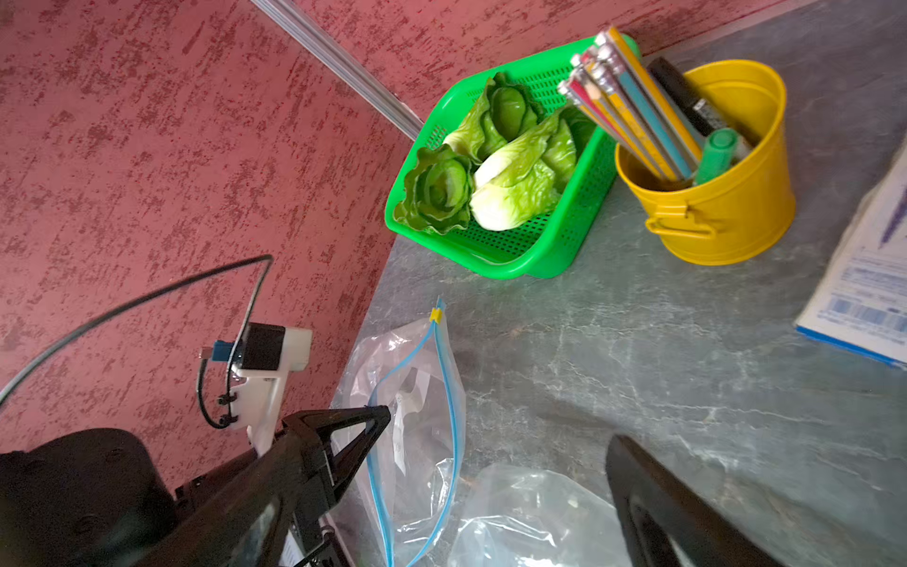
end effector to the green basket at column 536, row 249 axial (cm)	21.1
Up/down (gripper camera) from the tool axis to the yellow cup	up
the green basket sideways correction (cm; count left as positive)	-8.0
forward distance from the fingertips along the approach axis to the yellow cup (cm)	15.4
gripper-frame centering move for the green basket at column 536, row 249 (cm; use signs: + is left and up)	(-8.0, -2.1)
